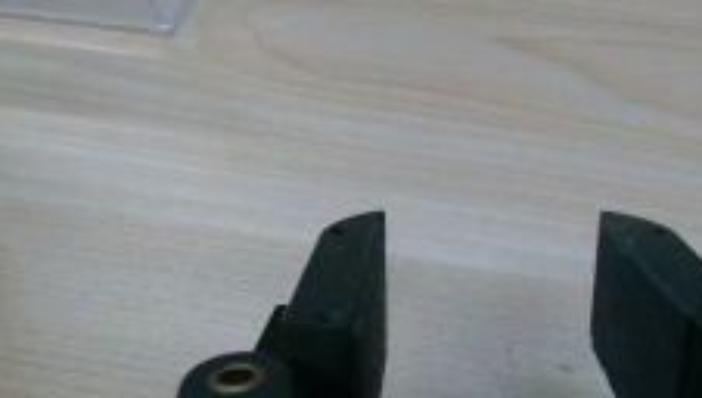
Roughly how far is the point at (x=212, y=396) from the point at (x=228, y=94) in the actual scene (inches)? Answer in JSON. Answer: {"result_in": 4.5}
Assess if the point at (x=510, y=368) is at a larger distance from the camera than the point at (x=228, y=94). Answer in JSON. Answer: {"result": false}
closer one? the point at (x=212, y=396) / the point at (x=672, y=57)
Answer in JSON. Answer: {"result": "point at (x=212, y=396)"}
